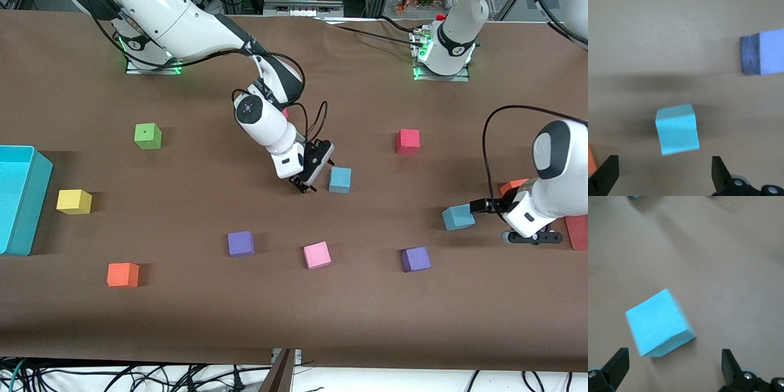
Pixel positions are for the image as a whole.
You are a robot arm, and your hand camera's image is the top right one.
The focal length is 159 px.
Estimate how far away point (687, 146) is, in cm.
25.0
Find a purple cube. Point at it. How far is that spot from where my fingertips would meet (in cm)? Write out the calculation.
Where the fingertips would meet: at (665, 159), depth ≈ 16.4 cm
Purple cube: at (771, 50), depth ≈ 21.8 cm
Ahead = object depth - fingertip depth = 21.8 - 16.4 = 5.4 cm
Right of the fingertips ≈ 14.3 cm
Down from the fingertips ≈ -13.1 cm
Straight-line distance = √(ahead² + right² + down²) = √(5.4² + 14.3² + (-13.1)²) = 20.1 cm
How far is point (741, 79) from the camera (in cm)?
28.7
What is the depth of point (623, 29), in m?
0.256
